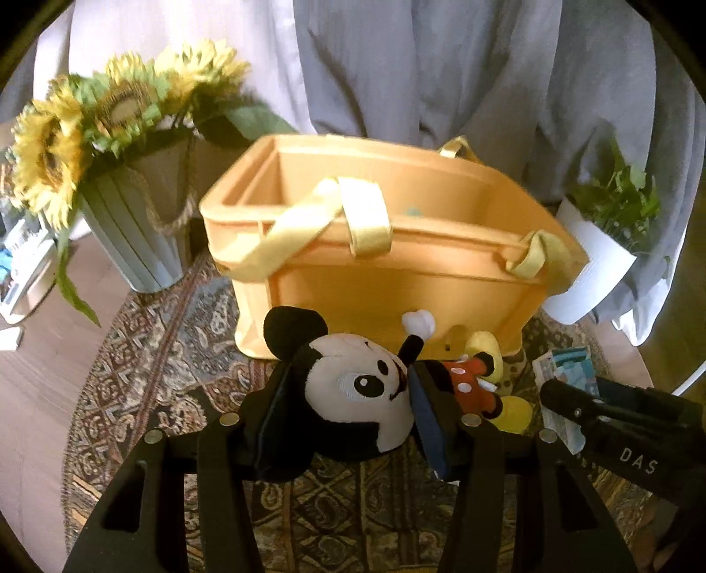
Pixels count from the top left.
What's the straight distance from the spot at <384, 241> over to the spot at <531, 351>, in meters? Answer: My estimate is 0.258m.
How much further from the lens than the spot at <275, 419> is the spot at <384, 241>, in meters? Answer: 0.052m more distance.
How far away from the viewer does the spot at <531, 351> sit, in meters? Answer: Approximately 0.268m.
